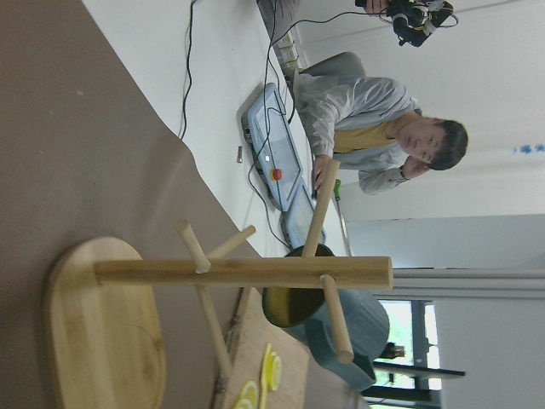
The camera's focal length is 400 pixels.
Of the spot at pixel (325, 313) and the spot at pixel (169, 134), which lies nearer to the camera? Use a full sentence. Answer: From the camera's viewpoint, the closer of the spot at pixel (325, 313) and the spot at pixel (169, 134) is the spot at pixel (325, 313).
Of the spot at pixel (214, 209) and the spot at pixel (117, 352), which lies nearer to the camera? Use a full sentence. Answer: From the camera's viewpoint, the closer of the spot at pixel (214, 209) and the spot at pixel (117, 352) is the spot at pixel (117, 352).
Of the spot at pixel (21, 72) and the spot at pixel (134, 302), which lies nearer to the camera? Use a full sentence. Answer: From the camera's viewpoint, the closer of the spot at pixel (21, 72) and the spot at pixel (134, 302) is the spot at pixel (21, 72).
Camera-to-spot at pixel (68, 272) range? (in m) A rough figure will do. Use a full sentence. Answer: In this image, the depth of the spot at pixel (68, 272) is roughly 0.36 metres.
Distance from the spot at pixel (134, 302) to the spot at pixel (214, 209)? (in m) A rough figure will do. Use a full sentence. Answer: The direct distance between the spot at pixel (214, 209) and the spot at pixel (134, 302) works out to 0.22 metres.
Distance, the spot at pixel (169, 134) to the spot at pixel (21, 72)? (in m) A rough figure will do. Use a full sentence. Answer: From the spot at pixel (169, 134) to the spot at pixel (21, 72) it is 0.20 metres.
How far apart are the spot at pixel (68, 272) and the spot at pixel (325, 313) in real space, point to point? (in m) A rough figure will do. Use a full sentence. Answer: The real-world distance between the spot at pixel (68, 272) and the spot at pixel (325, 313) is approximately 0.24 metres.
